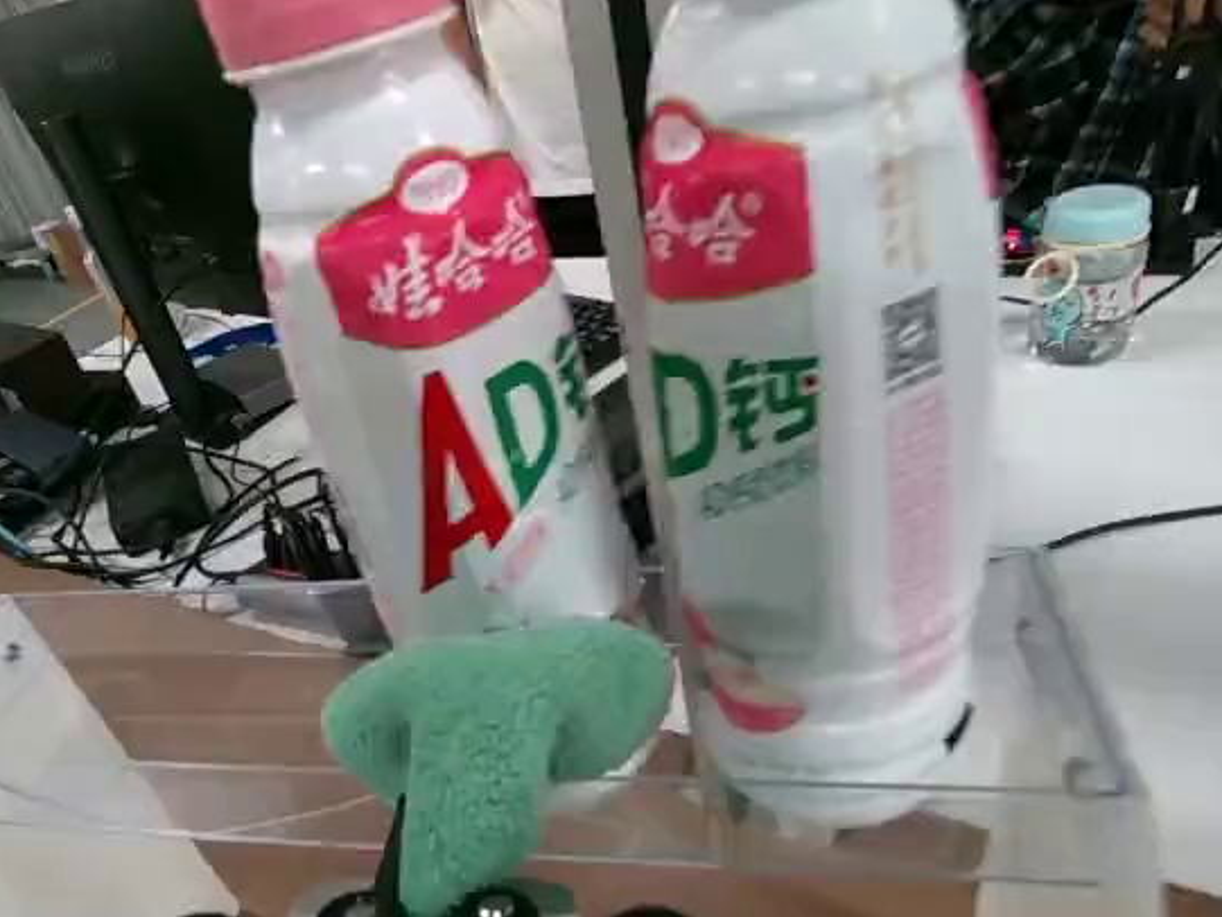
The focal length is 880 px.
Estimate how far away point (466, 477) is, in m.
0.165
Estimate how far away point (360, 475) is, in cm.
17.2
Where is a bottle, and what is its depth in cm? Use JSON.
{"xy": [821, 217], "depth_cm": 12.6}
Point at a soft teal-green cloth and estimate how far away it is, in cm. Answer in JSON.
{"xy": [468, 726], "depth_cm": 13.5}
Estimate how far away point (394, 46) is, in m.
0.136
